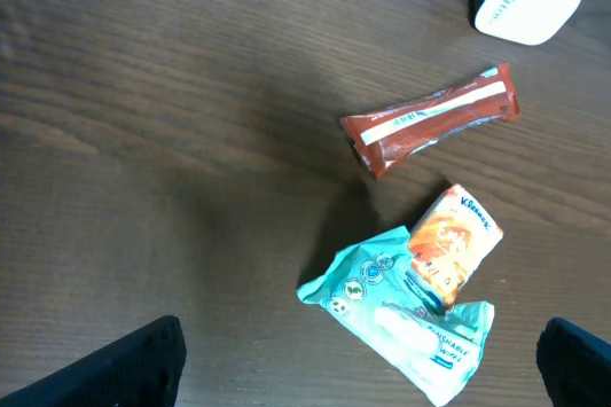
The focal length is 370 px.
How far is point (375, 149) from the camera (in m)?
0.263
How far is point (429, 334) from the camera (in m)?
0.211
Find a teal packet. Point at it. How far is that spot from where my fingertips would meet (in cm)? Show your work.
Where the fingertips would meet: at (356, 339), depth ≈ 9.5 cm
Teal packet: at (429, 343), depth ≈ 21.2 cm
Forward = object depth − fingertip depth = 21.2 − 9.5 = 11.7 cm
Right of the fingertips ≈ 4.0 cm
Down from the fingertips ≈ 4.4 cm
Total distance = √(forward² + right² + down²) = √(11.7² + 4.0² + 4.4²) = 13.1 cm
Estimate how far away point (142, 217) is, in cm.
22.3
